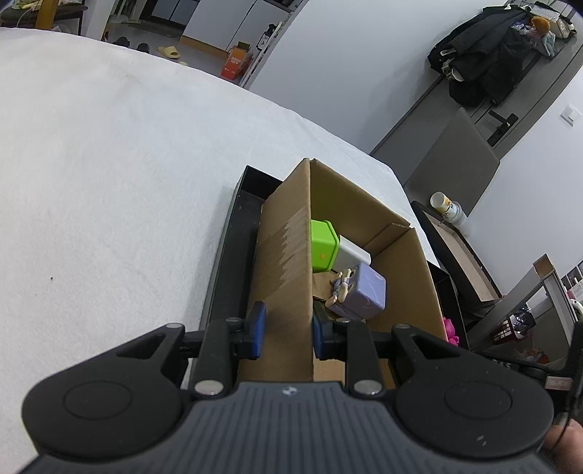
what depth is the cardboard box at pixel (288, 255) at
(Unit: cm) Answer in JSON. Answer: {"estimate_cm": 17.6}
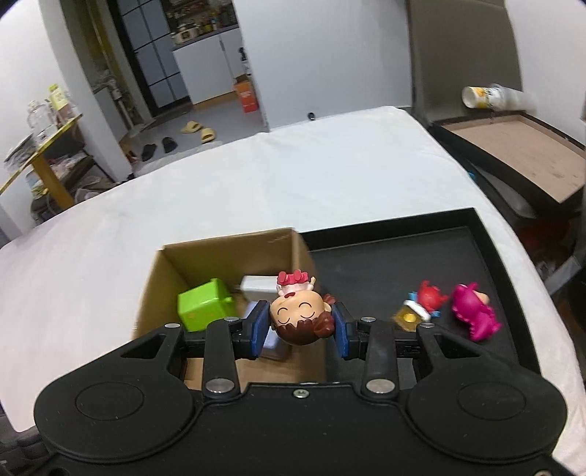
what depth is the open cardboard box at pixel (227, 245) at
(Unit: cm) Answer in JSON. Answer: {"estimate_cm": 26.2}
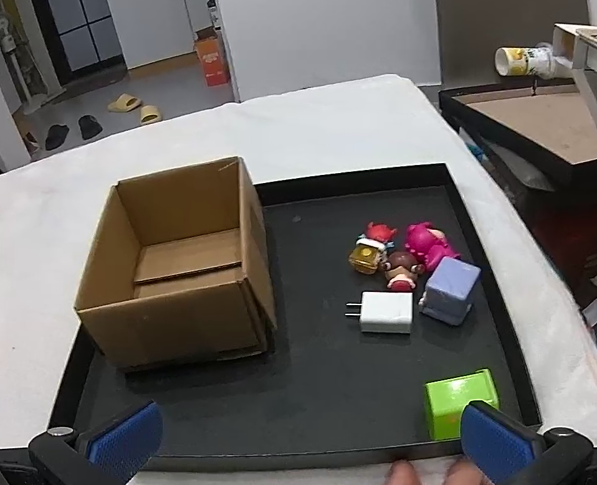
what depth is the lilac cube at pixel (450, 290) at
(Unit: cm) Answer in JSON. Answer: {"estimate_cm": 38.4}
